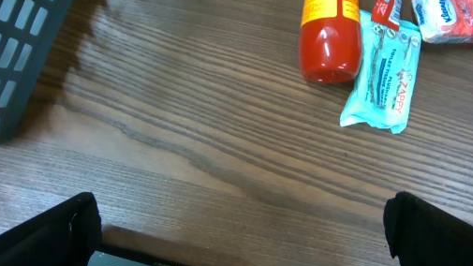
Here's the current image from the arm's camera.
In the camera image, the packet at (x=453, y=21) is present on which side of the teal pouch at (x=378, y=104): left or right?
right
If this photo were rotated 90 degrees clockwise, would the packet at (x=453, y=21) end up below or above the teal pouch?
below
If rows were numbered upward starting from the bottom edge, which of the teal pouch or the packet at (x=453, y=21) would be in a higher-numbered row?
the packet
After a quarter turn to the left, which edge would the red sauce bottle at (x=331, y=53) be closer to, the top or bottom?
top
